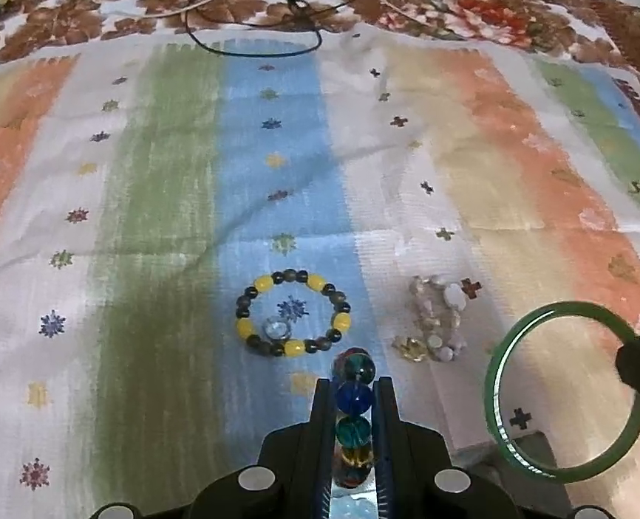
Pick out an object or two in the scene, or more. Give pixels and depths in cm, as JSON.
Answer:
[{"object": "striped woven cloth", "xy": [168, 210], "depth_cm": 38.6}]

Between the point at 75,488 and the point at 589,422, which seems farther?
the point at 589,422

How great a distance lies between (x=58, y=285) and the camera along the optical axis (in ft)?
1.06

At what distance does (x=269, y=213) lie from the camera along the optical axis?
388mm

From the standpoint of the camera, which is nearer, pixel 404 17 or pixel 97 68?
pixel 97 68

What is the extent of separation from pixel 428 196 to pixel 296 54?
31.3cm

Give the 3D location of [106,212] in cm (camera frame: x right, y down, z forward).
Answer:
(-19.3, -4.4, 37.8)

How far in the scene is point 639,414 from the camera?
14.2 cm

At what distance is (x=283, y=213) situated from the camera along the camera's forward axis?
388 mm

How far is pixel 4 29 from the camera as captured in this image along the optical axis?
0.59 meters

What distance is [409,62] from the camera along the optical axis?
600mm

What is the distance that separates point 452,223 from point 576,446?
0.724ft

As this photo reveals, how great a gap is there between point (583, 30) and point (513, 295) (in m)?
0.77

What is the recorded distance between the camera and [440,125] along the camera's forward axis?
0.50 metres

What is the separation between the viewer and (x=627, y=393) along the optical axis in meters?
0.30

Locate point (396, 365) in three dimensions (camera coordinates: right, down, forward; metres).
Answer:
(0.053, 0.074, 0.309)

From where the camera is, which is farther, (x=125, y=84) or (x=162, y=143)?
(x=125, y=84)

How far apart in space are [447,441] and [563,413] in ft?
0.32
